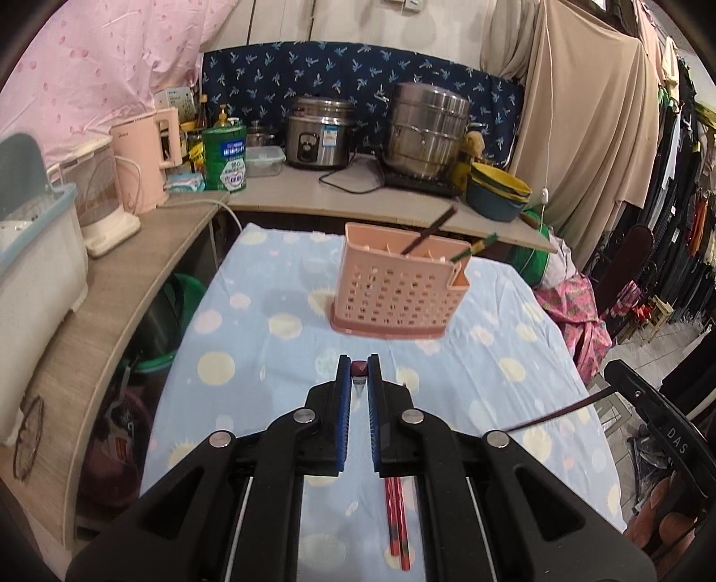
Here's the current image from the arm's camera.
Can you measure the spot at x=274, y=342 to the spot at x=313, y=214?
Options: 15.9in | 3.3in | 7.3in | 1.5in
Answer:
15.9in
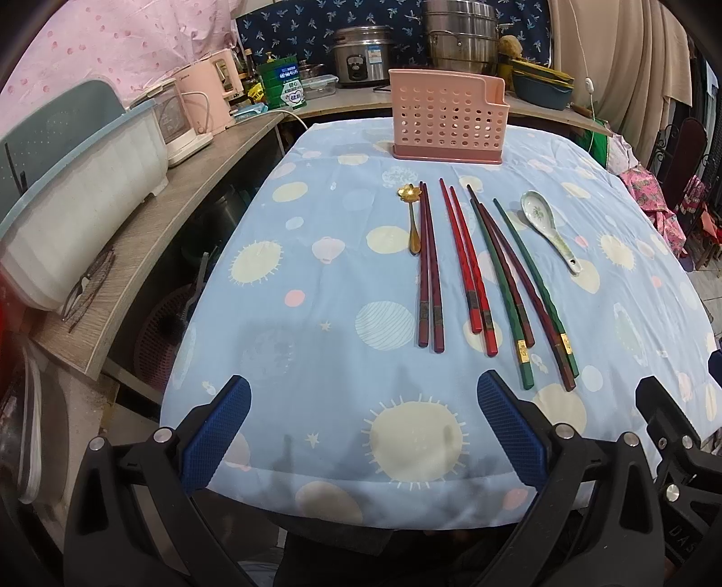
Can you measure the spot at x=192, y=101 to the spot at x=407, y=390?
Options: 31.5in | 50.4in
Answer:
31.5in
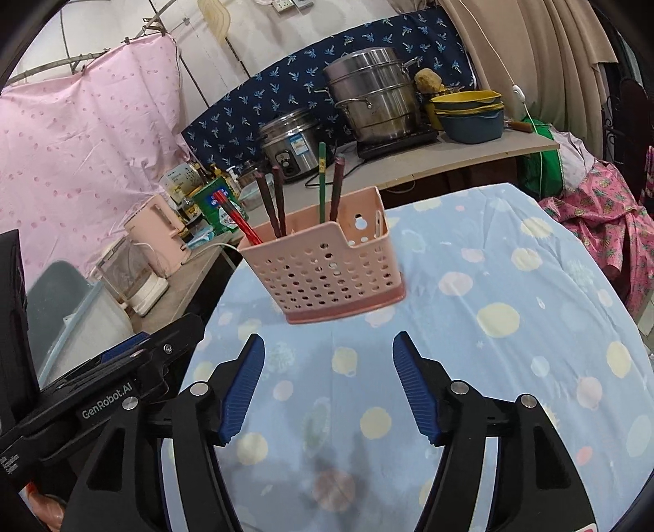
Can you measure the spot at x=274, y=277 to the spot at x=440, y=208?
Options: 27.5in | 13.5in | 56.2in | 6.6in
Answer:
13.5in
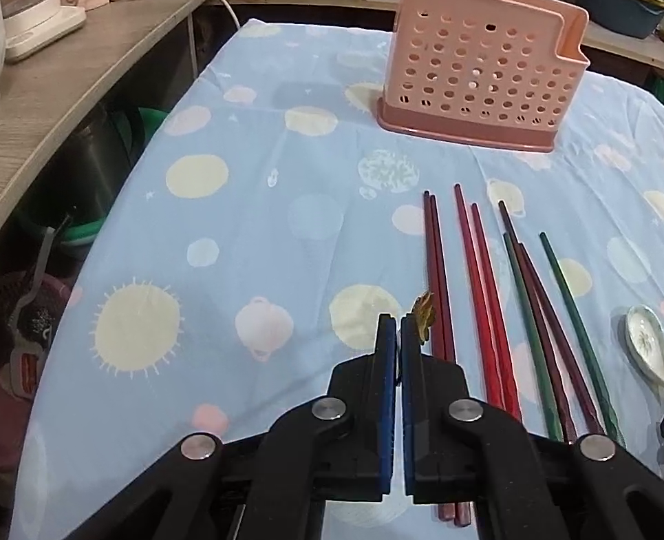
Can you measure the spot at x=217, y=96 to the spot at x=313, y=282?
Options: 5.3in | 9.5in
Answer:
9.5in
